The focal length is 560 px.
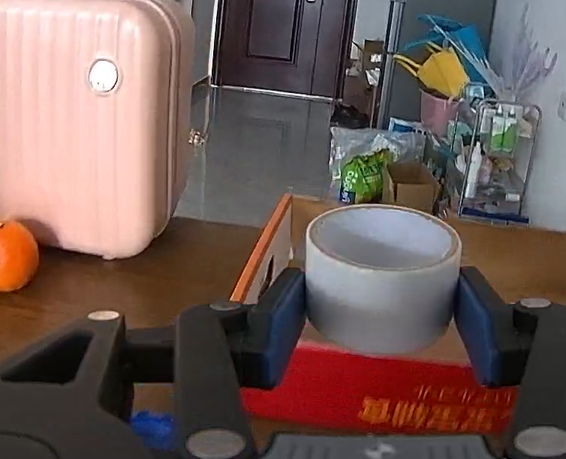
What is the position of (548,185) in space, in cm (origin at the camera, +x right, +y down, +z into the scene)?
(89.2, -13.3, 174.7)

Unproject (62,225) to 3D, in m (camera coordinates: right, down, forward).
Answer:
(-0.200, 0.002, 0.483)

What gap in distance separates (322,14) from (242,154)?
71.34 inches

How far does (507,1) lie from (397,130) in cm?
87.5

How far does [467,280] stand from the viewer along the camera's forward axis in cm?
12.9

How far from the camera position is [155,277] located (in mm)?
494

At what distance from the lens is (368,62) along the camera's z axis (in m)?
3.746

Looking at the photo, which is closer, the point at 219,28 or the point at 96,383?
the point at 96,383

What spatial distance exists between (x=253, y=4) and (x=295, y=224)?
4.290 metres

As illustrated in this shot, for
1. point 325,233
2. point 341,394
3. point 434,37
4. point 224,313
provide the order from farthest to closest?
point 434,37, point 341,394, point 325,233, point 224,313

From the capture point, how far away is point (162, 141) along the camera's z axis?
475mm

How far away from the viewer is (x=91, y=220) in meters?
0.477

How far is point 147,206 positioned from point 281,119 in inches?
139.93

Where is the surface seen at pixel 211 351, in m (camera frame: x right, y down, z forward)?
(-0.012, 0.020, 0.091)

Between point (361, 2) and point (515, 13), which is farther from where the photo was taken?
point (361, 2)

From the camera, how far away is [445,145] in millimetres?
2295

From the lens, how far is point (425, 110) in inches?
105.36

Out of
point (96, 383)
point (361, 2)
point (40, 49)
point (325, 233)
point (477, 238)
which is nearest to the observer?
point (96, 383)

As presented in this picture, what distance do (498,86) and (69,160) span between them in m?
1.997

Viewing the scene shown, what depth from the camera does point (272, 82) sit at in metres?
4.653

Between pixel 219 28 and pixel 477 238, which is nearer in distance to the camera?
pixel 477 238

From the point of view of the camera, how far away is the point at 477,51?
2319 millimetres

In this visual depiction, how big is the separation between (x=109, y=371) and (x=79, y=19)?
0.392m
